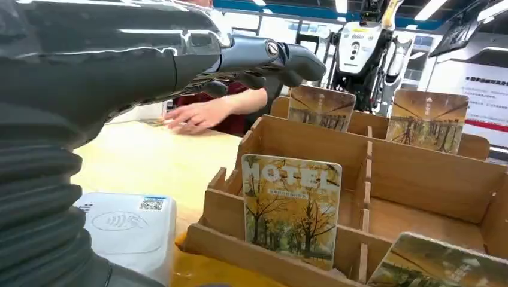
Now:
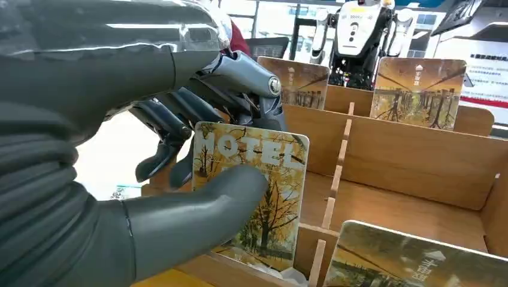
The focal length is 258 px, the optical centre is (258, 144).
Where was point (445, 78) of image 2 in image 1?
[451, 110]
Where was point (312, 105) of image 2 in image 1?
[336, 127]
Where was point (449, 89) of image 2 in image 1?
[454, 120]
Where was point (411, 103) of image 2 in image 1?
[422, 130]
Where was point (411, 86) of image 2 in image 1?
[422, 115]
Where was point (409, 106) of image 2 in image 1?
[420, 132]
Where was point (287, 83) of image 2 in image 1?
[316, 107]
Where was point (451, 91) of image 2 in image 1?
[456, 121]
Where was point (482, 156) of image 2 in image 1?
[483, 178]
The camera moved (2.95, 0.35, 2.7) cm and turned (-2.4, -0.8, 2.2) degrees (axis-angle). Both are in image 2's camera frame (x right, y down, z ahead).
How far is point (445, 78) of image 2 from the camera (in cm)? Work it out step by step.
Match in image 1: (451, 110)
Lens distortion: small
Without the rotation = (451, 110) rotated by (2.4, 0.8, -2.2) degrees = (456, 91)
Shift in y = 91 - 78 = 13 px
Pixels from centre = 91 - 144 = -53 px
Depth = (focal length * move down - pixels from centre * move ahead) / shift = (258 * 0.35 - (-53) * 2.7) / 13 = (90.3 - (-143.1)) / 13 = 233.4 / 13 = 18.0 cm
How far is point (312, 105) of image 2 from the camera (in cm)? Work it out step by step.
Match in image 1: (336, 127)
Lens distortion: small
Without the rotation = (336, 127) rotated by (2.4, 0.8, -2.2) degrees = (339, 113)
Shift in x = 339 - 312 = 27 px
Pixels from centre = 339 - 258 = 81 px
Depth = (focal length * move right - pixels from centre * move ahead) / shift = (258 * 2.95 - 81 * 2.7) / 27 = (761.1 - 218.7) / 27 = 542.4 / 27 = 20.1 cm
